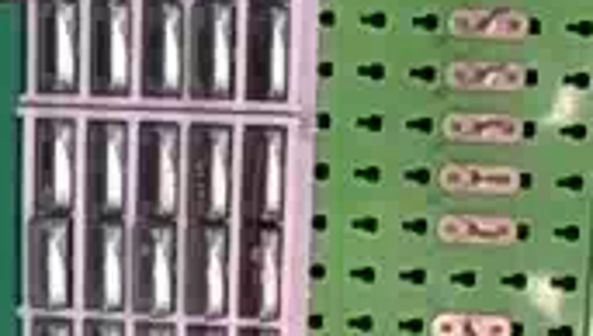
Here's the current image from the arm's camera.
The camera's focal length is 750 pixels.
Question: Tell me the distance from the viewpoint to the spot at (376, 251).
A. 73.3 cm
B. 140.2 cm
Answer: A

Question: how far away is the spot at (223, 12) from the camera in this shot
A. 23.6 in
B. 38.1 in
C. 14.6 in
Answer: A

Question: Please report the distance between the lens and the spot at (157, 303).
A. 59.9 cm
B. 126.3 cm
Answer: A

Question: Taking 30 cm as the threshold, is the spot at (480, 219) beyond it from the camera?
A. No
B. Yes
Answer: B

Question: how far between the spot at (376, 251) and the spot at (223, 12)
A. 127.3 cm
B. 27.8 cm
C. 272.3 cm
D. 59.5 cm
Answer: B

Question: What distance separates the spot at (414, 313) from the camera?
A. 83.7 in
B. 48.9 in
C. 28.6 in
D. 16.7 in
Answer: C

